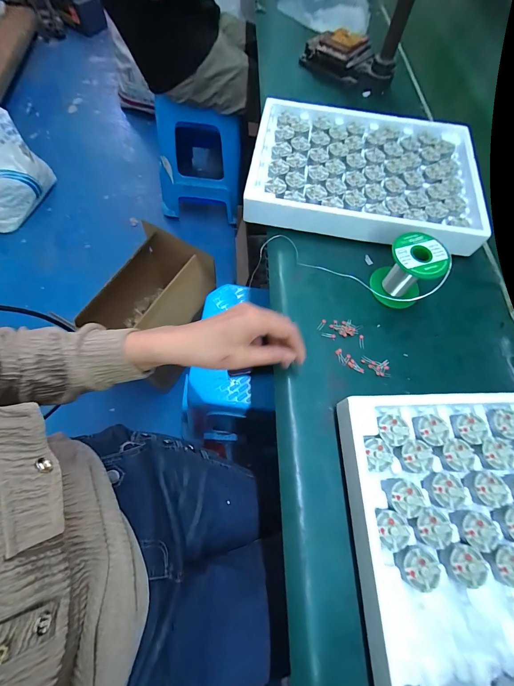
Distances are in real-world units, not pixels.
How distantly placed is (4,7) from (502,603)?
283.7cm

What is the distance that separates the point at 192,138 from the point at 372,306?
5.047ft

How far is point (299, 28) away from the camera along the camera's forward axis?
743 millimetres

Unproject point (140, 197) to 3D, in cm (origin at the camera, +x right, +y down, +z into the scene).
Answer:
(-58.4, -73.1, 147.8)

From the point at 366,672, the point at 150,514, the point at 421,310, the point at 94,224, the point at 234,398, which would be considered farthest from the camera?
the point at 94,224

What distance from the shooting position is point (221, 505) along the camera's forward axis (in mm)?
430

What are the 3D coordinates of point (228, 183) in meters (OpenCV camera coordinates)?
(-0.118, -0.656, 1.210)

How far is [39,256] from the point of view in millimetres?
1294

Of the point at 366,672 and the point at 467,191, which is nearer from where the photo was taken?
the point at 366,672

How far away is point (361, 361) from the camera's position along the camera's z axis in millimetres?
371

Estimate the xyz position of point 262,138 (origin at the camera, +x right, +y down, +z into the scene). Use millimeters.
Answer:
(8, -319, 459)

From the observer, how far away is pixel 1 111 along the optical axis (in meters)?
1.151

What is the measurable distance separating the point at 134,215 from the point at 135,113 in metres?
0.697

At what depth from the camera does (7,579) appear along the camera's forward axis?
17.2 cm

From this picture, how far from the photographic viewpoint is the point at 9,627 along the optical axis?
0.589 ft

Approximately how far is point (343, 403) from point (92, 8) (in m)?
2.719

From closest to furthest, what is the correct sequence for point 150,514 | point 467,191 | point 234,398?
point 150,514
point 467,191
point 234,398

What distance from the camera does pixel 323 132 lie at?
19.21 inches

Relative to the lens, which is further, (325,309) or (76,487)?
(325,309)

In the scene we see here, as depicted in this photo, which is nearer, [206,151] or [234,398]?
[234,398]

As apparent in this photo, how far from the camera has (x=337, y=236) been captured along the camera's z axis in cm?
44.0

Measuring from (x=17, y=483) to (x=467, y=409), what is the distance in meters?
0.413

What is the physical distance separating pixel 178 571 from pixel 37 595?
0.220 metres
